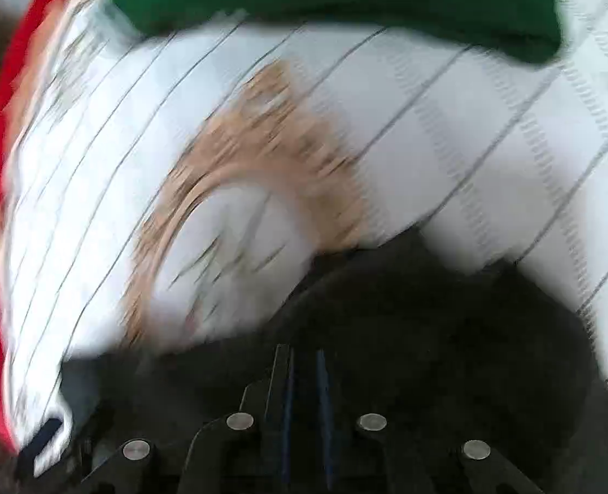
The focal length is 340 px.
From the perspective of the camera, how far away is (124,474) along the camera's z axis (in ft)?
0.168

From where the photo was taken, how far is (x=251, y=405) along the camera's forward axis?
0.085 m

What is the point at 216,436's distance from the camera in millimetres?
69

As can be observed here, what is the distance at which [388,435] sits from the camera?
0.069 meters

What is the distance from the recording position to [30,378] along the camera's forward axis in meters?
0.333

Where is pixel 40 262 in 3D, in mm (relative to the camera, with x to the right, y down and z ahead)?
(-307, 13, 306)

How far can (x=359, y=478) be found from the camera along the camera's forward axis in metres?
0.062

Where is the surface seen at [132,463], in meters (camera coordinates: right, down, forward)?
(-0.038, 0.047, 0.056)

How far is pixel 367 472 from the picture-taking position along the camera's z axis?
0.063m

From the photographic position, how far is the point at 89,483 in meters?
0.047

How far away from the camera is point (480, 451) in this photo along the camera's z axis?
60mm
